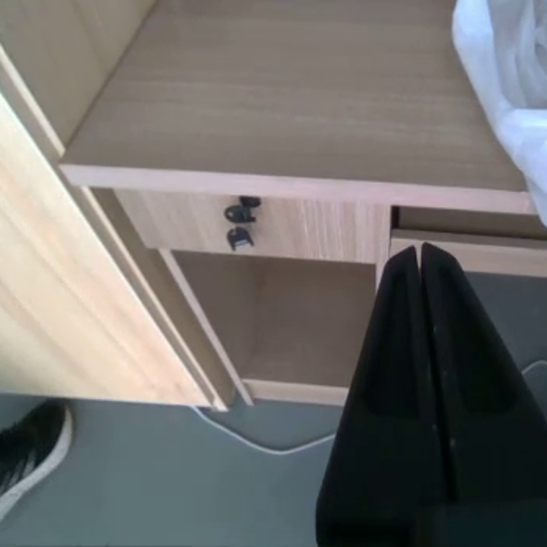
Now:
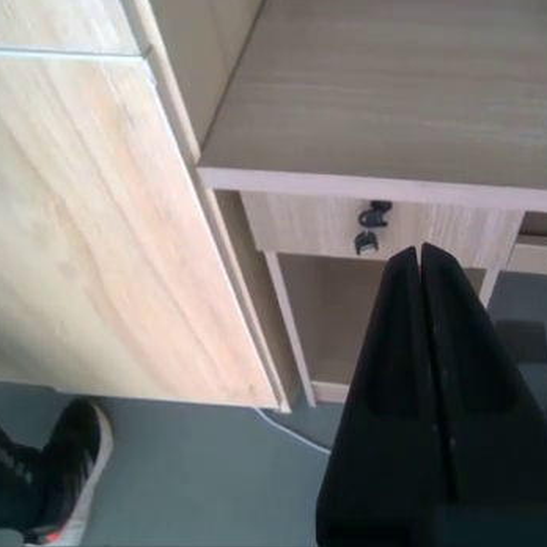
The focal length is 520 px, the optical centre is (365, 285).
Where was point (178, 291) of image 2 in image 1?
[77, 289]
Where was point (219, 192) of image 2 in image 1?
[95, 190]
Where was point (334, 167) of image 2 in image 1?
[192, 162]
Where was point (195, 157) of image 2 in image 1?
[59, 155]
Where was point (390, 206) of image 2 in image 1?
[259, 202]
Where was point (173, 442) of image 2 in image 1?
[110, 441]
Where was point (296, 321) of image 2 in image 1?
[209, 318]
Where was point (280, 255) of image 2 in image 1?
[174, 252]
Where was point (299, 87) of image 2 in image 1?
[175, 84]
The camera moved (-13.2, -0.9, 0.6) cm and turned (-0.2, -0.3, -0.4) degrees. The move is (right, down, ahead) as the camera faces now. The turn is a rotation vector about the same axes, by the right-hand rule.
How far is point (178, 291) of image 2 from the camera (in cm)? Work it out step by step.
In image 1: (77, 289)
Lens distortion: small
Without the rotation = (77, 289) rotated by (0.2, 0.3, 0.4) degrees = (81, 285)
Disparity in x = 81 - 178 = -97 px
Pixels from centre = 81 - 365 = -284 px
Depth = (focal length * move right - pixels from centre * move ahead) / disparity = (520 * (-13.2) - (-284) * 0.6) / (-97) = (-6864 - (-170.4)) / (-97) = -6693.6 / (-97) = 69.0 cm
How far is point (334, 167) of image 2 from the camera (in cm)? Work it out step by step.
In image 1: (192, 162)
Lens distortion: small
Without the rotation = (192, 162) rotated by (0.2, 0.3, 0.4) degrees = (196, 159)
Disparity in x = 196 - 334 = -138 px
Pixels from centre = 196 - 365 = -169 px
Depth = (focal length * move right - pixels from centre * move ahead) / disparity = (520 * (-13.2) - (-169) * 0.6) / (-138) = (-6864 - (-101.4)) / (-138) = -6762.6 / (-138) = 49.0 cm
